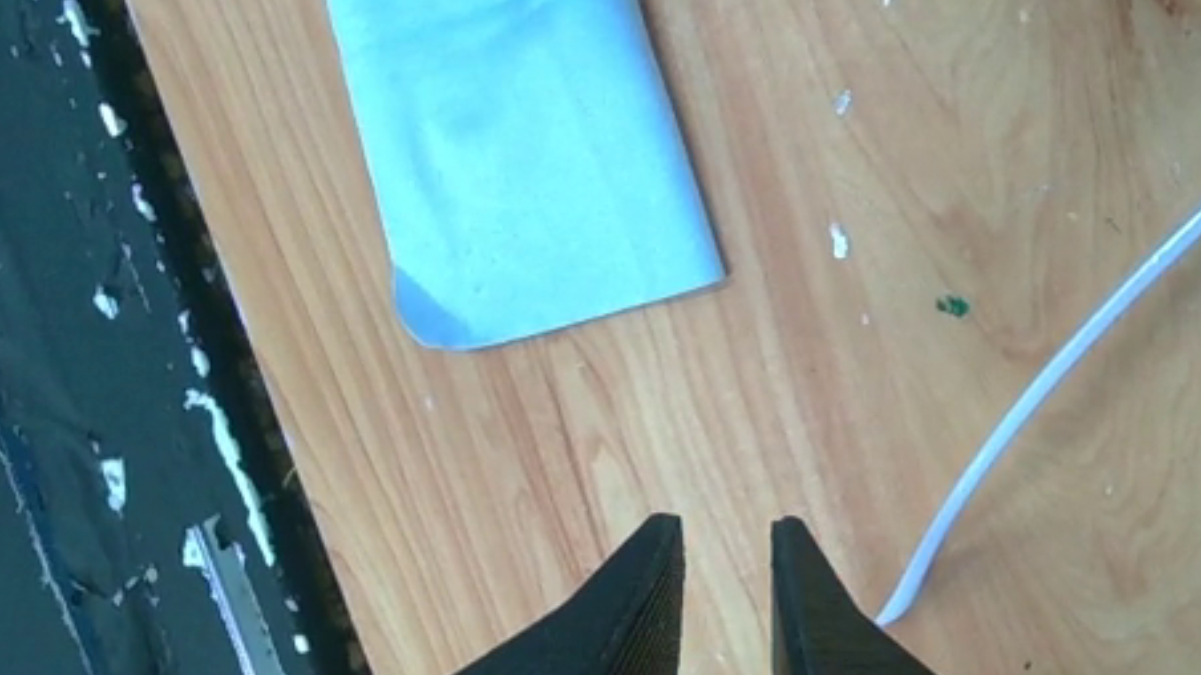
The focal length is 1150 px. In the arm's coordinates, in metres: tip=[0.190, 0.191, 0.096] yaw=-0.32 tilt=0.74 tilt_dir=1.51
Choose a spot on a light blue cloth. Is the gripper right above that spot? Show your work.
Light blue cloth: at (516, 123)
Going straight down, the gripper lands at: (833, 433)
Gap right in the picture: about -0.067 m
Gap up in the picture: about 0.061 m
Picture right, in the arm's axes = (cos(yaw), sin(yaw)) = (cos(-0.32), sin(-0.32)) = (0.949, -0.315)
Picture up, in the arm's axes = (-sin(yaw), cos(yaw)) = (0.315, 0.949)
Move = gap right * picture right + gap up * picture up = -0.067 * (0.949, -0.315) + 0.061 * (0.315, 0.949) = (-0.044, 0.079) m
Goal = tip + move = (0.190, 0.191) + (-0.044, 0.079) = (0.146, 0.270) m
Length of the move = sqrt((-0.044)^2 + 0.079^2) = 0.090 m
Lined up (within 0.02 m)? 0.090 >= 0.02, so no
